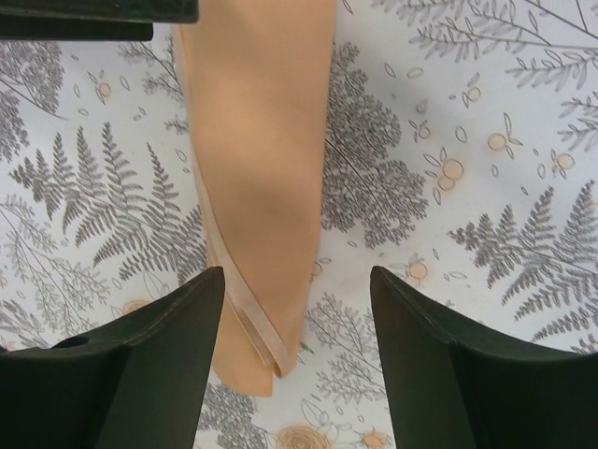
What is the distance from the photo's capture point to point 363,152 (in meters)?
0.197

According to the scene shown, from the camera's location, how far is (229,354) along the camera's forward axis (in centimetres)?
21.6

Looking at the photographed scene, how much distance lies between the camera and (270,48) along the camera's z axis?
0.162 m

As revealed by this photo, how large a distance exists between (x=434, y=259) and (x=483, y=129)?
73 mm

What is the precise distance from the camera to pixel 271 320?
20.5cm

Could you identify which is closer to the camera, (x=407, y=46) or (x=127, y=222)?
(x=407, y=46)

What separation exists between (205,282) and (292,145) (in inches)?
3.34

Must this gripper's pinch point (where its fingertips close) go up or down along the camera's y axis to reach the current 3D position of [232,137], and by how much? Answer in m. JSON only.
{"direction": "up", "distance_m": 0.062}

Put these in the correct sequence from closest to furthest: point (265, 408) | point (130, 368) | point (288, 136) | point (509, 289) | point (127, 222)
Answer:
1. point (130, 368)
2. point (288, 136)
3. point (509, 289)
4. point (127, 222)
5. point (265, 408)

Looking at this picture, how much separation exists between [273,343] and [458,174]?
5.35 inches

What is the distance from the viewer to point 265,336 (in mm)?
204

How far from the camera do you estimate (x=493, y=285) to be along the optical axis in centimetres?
20.5

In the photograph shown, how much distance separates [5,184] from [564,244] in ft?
1.150

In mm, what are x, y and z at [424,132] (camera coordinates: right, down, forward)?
(64, -49, 188)

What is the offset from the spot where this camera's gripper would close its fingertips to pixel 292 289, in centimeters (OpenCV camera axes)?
(-0.2, 1.5, 5.7)

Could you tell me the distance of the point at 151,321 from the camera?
0.089m

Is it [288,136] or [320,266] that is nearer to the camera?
[288,136]

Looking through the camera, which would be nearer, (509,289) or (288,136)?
(288,136)

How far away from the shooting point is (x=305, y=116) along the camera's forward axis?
176 millimetres

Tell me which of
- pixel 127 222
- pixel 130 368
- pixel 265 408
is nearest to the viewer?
pixel 130 368

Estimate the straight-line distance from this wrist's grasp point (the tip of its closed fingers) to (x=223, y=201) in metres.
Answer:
0.058

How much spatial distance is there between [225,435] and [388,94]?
270 millimetres

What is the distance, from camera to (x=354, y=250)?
0.215 meters

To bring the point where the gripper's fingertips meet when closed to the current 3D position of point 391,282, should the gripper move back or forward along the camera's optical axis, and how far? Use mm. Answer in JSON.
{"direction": "back", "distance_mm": 26}

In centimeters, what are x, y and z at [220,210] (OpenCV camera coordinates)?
(-3.9, -0.9, 18.3)

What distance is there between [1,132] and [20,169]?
25mm

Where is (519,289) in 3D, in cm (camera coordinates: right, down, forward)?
(12.3, 3.4, 20.3)
